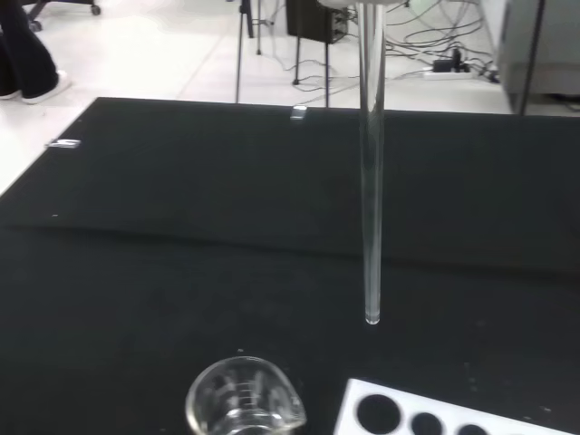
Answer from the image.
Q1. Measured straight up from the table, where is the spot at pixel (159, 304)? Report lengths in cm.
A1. 0.0 centimeters

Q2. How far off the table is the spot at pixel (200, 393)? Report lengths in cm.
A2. 9.0 centimeters

